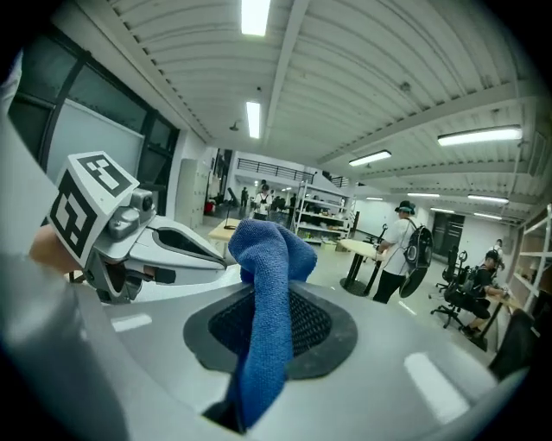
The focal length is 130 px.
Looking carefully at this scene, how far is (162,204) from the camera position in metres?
2.517

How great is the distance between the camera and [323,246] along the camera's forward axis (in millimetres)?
3984

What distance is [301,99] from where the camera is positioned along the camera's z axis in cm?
150.8

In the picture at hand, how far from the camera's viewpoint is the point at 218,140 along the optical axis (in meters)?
3.429

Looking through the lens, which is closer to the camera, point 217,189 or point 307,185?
point 307,185

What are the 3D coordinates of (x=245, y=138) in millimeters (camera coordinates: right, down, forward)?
(-858, -2324, 3243)

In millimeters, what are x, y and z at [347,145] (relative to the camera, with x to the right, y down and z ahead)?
(1685, -1754, 2545)

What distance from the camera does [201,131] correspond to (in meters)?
2.741

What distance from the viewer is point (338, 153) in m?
2.937

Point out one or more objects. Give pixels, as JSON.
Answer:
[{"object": "blue cloth", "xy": [268, 284]}]

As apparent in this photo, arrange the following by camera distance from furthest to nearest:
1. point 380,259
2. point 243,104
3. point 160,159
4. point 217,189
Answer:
point 217,189 → point 160,159 → point 243,104 → point 380,259

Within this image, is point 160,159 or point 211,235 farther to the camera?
point 160,159

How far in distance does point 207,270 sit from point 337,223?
191.23 inches

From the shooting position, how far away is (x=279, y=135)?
280.8 cm

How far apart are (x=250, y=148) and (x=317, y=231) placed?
3.612 m

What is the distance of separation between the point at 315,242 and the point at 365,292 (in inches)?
104.58

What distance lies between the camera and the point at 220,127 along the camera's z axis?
2672 millimetres

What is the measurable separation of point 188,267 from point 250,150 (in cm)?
422.6
